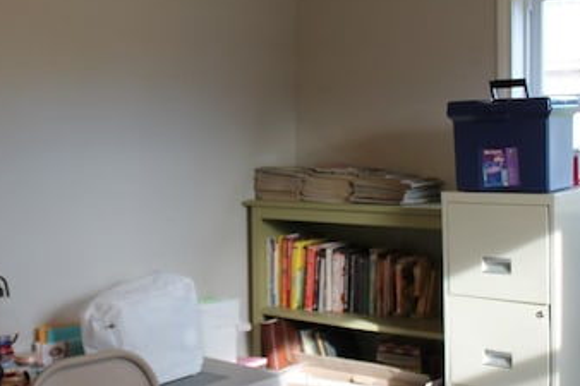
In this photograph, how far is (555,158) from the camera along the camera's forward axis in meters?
2.98

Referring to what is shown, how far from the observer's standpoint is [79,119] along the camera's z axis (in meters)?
3.15

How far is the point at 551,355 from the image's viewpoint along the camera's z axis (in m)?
2.93

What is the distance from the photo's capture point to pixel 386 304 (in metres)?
3.53

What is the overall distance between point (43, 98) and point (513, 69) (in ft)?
5.61

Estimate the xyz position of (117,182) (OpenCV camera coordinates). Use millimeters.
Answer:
(-615, -37, 3296)

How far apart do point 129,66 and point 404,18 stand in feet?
3.73

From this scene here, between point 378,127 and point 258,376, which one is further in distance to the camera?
point 378,127

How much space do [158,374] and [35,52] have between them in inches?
44.2

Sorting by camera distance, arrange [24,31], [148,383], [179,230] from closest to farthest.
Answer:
[148,383], [24,31], [179,230]

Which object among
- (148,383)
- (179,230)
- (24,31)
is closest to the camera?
(148,383)

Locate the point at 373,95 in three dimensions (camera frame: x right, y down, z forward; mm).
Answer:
(336, -399, 3850)

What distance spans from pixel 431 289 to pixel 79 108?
56.2 inches

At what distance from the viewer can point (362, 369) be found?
3.52 metres

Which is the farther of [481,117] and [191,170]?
[191,170]

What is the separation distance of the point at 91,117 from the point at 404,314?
1.35 metres

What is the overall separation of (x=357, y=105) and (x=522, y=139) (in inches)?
41.4

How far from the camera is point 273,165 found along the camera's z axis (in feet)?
13.1

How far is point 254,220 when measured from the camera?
3844 millimetres

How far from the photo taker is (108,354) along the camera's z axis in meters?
2.45

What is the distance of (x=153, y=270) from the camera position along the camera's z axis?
3443mm

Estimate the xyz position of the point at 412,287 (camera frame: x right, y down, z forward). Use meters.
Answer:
(0.45, 0.35, 3.51)

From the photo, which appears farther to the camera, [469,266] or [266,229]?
[266,229]
